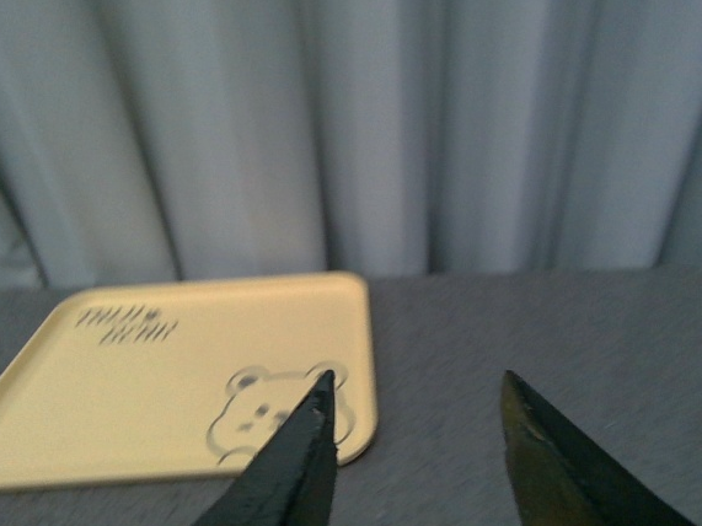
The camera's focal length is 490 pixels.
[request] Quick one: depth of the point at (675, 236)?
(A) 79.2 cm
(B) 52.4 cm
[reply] (B) 52.4 cm
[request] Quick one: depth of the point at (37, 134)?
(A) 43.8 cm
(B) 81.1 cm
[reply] (A) 43.8 cm
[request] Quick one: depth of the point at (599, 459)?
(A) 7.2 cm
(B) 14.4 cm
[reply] (A) 7.2 cm
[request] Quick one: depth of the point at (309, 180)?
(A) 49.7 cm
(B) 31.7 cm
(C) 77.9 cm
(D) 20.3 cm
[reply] (A) 49.7 cm
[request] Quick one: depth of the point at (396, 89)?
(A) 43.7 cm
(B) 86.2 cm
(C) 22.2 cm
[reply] (A) 43.7 cm
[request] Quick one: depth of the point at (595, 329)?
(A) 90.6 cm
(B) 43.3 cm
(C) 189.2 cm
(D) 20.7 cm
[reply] (B) 43.3 cm
